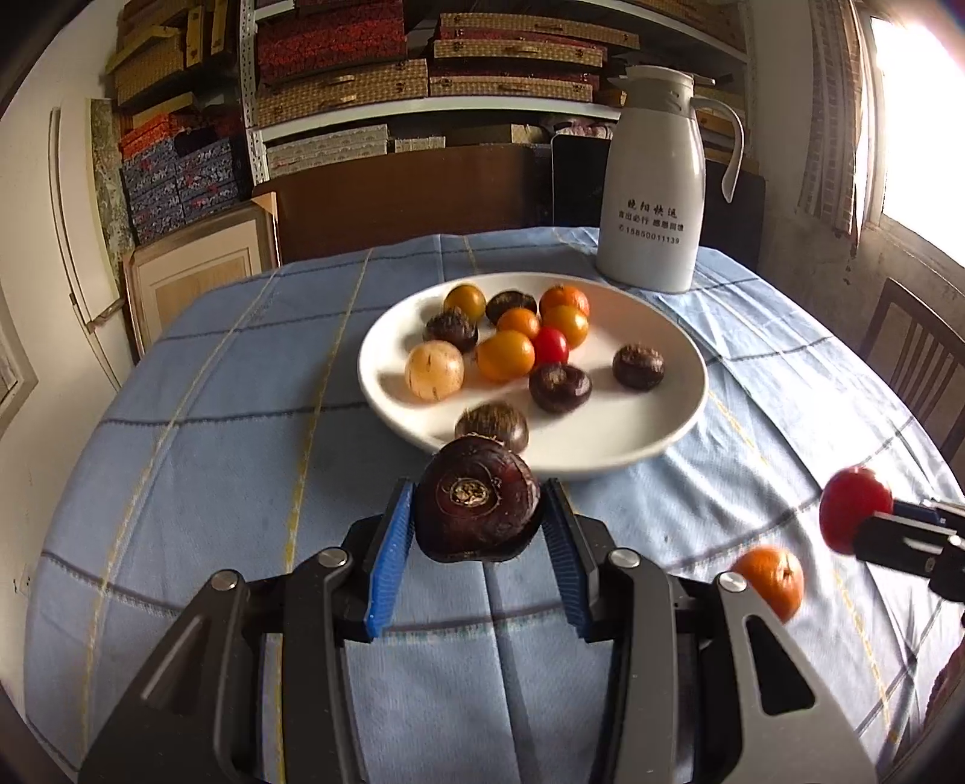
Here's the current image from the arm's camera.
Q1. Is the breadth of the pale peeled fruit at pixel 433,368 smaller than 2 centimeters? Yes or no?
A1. no

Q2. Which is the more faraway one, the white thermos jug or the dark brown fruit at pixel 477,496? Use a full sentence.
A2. Between the white thermos jug and the dark brown fruit at pixel 477,496, the more distant from the lens is the white thermos jug.

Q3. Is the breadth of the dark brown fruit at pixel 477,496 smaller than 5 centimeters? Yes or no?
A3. yes

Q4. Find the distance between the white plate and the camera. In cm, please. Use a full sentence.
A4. Relative to the camera, the white plate sits at a depth of 23.2 centimeters.

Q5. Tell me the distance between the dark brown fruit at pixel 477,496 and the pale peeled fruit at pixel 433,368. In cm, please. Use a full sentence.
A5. Between the dark brown fruit at pixel 477,496 and the pale peeled fruit at pixel 433,368, the distance is 13.9 centimeters.

